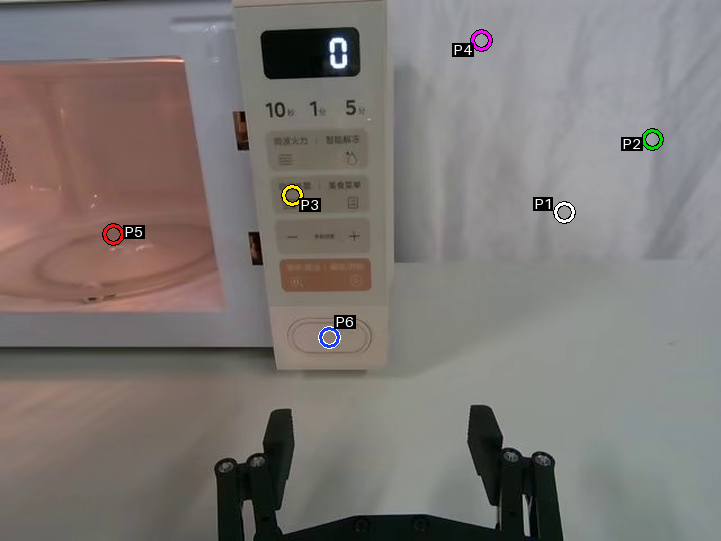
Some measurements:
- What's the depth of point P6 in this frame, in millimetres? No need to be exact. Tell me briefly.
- Approximately 306 mm.
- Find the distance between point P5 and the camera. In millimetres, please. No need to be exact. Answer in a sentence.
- Its depth is about 491 mm.
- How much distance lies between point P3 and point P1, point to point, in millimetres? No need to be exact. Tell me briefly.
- Close to 451 mm.
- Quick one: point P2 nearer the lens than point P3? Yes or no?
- no
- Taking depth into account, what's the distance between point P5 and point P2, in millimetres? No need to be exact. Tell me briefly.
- Approximately 649 mm.
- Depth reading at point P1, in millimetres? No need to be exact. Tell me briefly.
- Close to 589 mm.
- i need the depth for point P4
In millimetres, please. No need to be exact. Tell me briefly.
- Roughly 514 mm from the viewpoint.
